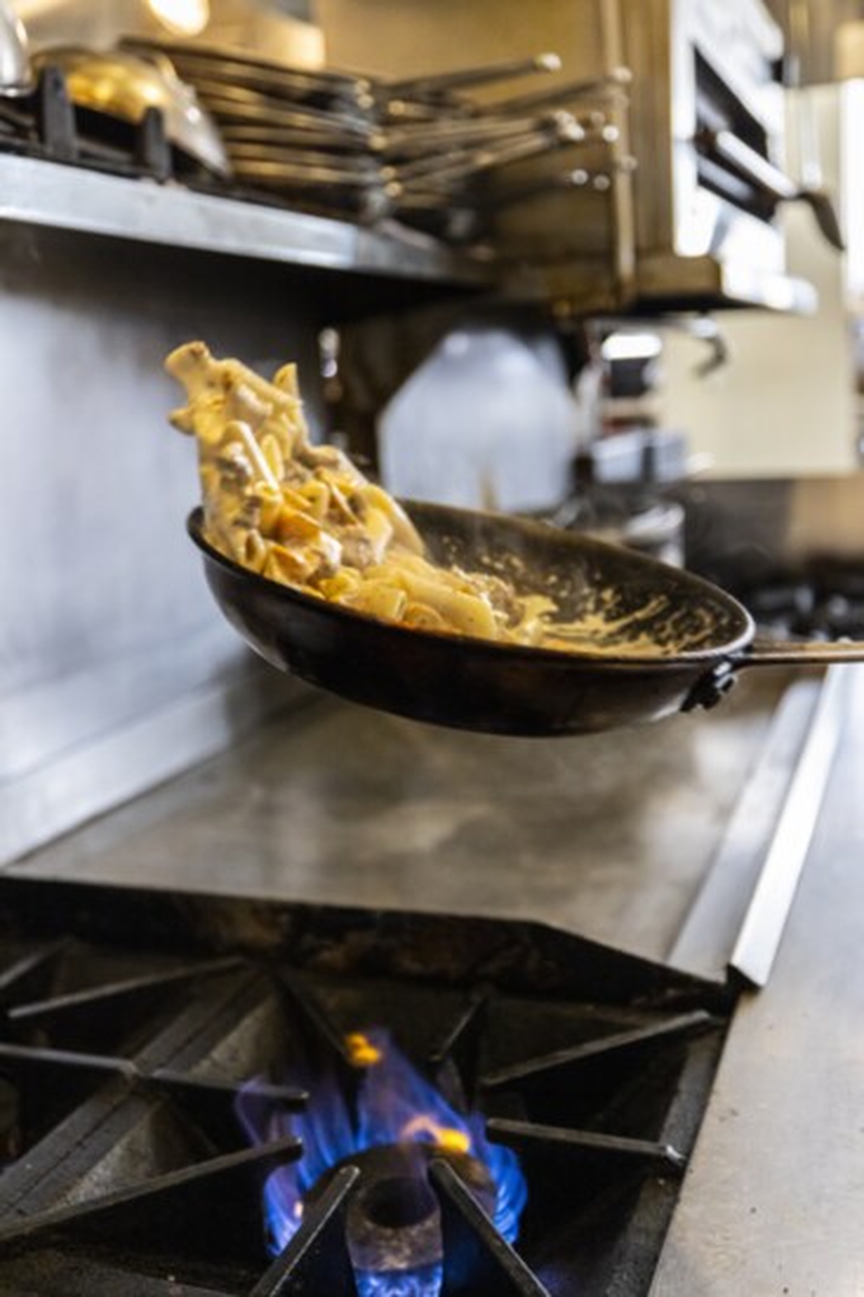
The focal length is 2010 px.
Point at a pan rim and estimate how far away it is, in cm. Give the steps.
Position in the image: (483, 643)
Endpoints: (196, 544), (747, 648)
Size in pixels = √((747 - 196)² + (648 - 544)²) = 561 px
Actual size ≈ 28.0 cm
Distance = focal length × actual size / size in pixels = 2010 × 28.0 / 561 = 100.3 cm
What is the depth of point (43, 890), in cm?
127.8
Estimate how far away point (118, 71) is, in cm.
134.1
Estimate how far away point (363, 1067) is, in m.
1.114
